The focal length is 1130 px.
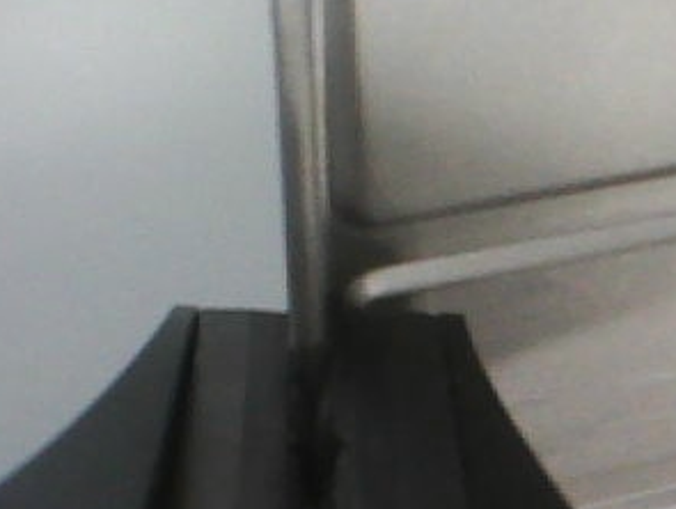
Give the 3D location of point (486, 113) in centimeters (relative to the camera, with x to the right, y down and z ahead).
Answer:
(1.9, -1.8, 14.1)

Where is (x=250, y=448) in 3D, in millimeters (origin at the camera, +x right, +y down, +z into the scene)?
(-7, 16, 98)

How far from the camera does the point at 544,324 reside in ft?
0.521

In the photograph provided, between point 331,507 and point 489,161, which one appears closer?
point 331,507

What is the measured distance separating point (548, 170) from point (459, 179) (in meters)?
0.013

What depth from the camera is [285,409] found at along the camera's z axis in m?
0.104

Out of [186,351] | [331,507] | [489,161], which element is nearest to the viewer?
[331,507]

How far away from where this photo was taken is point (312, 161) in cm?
12.0

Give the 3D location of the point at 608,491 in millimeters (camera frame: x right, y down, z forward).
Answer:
(39, 34, 172)

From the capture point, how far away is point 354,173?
0.136m

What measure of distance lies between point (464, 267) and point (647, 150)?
0.031 meters

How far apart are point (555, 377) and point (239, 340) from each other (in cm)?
6.5

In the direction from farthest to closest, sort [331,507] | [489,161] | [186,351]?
[489,161] > [186,351] > [331,507]

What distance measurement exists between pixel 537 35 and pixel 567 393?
0.178ft

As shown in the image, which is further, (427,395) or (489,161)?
(489,161)

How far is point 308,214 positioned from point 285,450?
1.14 inches

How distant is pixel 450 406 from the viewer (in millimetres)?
99

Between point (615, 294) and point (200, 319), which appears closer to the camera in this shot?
point (200, 319)

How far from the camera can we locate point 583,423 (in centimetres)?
16.7

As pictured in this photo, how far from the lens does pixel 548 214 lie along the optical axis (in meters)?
0.149

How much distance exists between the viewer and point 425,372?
10.4cm

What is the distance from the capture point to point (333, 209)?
5.18 inches

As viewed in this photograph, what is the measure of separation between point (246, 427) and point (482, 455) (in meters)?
0.021
